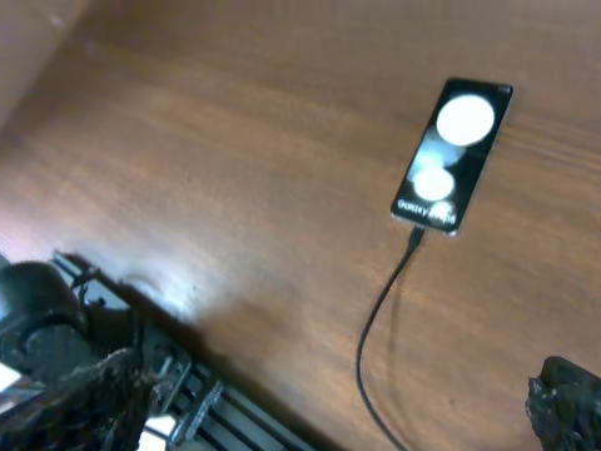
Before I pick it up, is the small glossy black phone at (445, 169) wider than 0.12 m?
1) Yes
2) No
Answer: 2) No
